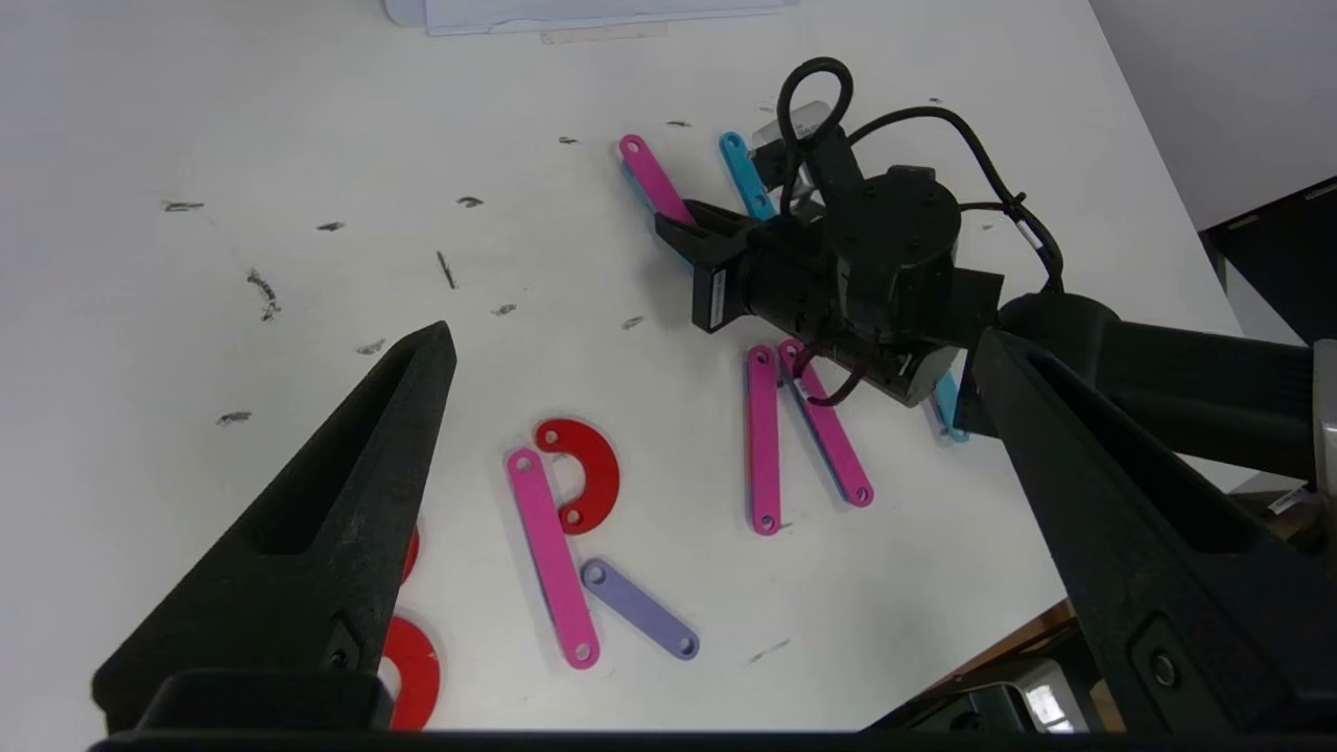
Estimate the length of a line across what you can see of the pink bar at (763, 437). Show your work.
Physical span ≈ 13.0 cm
Edges: (762, 346), (765, 535)
Span in the image = √((765 - 762)² + (535 - 346)²) = 189 px
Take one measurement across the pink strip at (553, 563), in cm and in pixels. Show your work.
Physical span ≈ 13.1 cm
Edges: (518, 450), (586, 667)
Span in the image = √((586 - 518)² + (667 - 450)²) = 227 px
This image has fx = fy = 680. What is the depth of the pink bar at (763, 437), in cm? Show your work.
Distance = focal length · physical span / span in the image = 680 · 13.0 / 189 = 46.8 cm
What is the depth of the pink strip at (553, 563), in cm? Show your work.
Distance = focal length · physical span / span in the image = 680 · 13.1 / 227 = 39.2 cm
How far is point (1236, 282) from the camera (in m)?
0.945
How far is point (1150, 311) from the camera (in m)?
0.655
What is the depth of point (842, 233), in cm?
32.8
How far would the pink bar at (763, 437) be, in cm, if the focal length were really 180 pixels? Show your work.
Distance = focal length · physical span / span in the image = 180 · 13.0 / 189 = 12.4 cm
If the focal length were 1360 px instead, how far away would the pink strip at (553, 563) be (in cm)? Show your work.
Distance = focal length · physical span / span in the image = 1360 · 13.1 / 227 = 78.5 cm
